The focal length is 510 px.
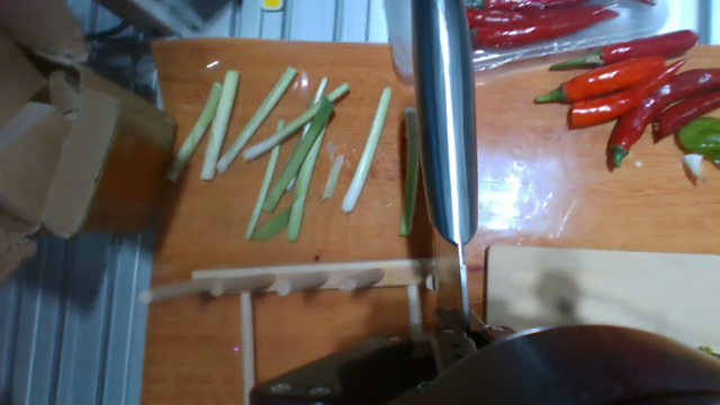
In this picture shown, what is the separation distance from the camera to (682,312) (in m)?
0.342

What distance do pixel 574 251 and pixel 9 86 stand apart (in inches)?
15.51

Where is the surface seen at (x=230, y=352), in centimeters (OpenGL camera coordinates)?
(-11.0, -11.8, -40.8)

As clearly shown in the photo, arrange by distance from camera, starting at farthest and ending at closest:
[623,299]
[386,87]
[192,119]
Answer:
[192,119] > [386,87] > [623,299]

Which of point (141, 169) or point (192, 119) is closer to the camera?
point (141, 169)

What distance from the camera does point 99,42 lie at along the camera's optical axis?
45.5 cm

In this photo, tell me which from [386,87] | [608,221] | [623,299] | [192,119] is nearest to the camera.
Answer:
[623,299]

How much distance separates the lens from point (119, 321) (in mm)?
426

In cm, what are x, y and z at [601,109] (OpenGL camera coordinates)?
(16.6, 6.8, -36.4)

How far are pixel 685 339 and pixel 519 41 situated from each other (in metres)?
0.234

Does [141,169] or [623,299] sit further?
[141,169]

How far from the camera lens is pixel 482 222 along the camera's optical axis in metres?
0.385

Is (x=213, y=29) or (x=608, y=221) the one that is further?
(x=213, y=29)

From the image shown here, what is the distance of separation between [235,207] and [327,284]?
4.06 inches

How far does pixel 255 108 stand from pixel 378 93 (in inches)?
4.03

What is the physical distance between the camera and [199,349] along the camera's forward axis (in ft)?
1.353

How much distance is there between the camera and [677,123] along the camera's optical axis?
35.7cm

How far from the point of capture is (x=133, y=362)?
42.1 centimetres

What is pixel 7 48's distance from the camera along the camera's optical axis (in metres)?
0.328

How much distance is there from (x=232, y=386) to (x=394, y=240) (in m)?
0.174

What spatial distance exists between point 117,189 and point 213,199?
2.91 inches

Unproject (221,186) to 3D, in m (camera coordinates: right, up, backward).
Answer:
(-0.121, 0.015, -0.421)

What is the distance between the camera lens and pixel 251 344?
395mm
